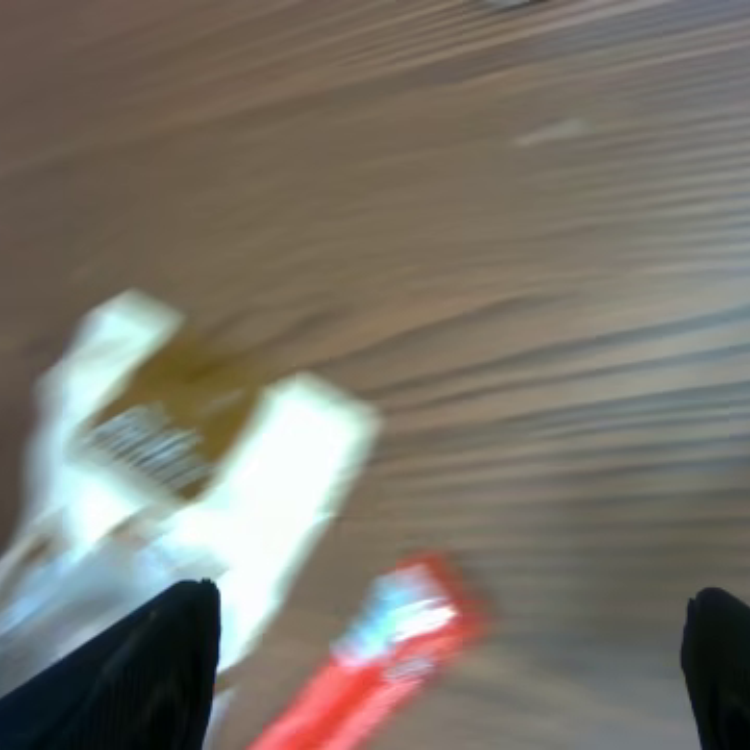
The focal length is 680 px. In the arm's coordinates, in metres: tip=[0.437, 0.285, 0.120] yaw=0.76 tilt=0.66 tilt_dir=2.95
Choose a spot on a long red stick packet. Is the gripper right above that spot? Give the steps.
Long red stick packet: at (409, 634)
Going straight down, the gripper lands at: (624, 521)
Offset right in the image ≈ -0.073 m
Offset up in the image ≈ -0.042 m
Image right, in the arm's axes = (cos(yaw), sin(yaw)) = (cos(0.76), sin(0.76)) = (0.725, 0.689)
Image up, in the arm's axes = (-sin(yaw), cos(yaw)) = (-0.689, 0.725)
Move = offset right × image right + offset up × image up = -0.073 × (0.725, 0.689) + (-0.042) × (-0.689, 0.725) = (-0.024, -0.081) m
Target = tip + move = (0.437, 0.285) + (-0.024, -0.081) = (0.413, 0.204) m
Length of the move = √((-0.024)² + (-0.081)²) = 0.084 m
Lined up (within 0.02 m)? 0.084 ≥ 0.02, so no
